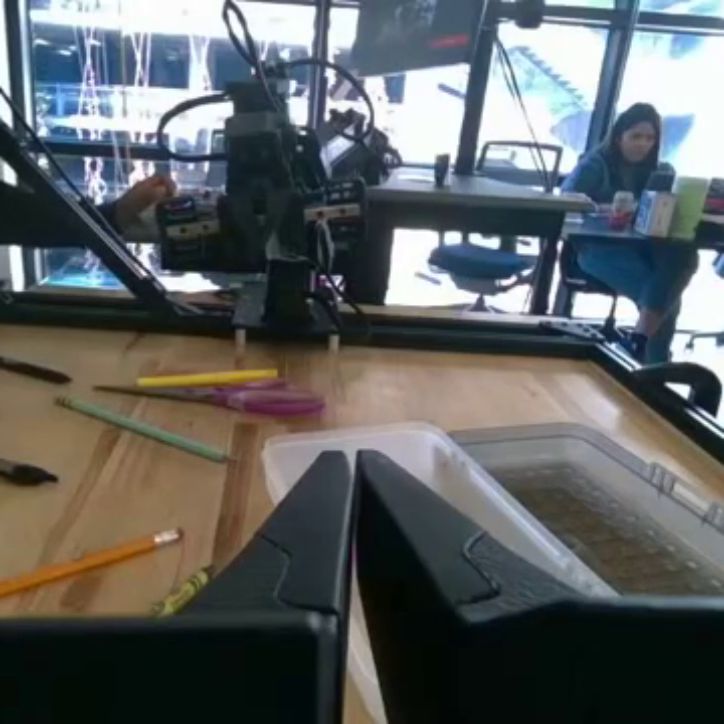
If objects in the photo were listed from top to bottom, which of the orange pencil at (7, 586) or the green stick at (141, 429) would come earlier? the green stick
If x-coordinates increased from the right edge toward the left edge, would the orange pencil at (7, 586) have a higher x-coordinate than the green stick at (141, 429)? yes
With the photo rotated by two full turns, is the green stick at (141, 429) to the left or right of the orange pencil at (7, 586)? right
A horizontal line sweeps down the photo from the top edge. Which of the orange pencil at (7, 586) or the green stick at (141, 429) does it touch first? the green stick
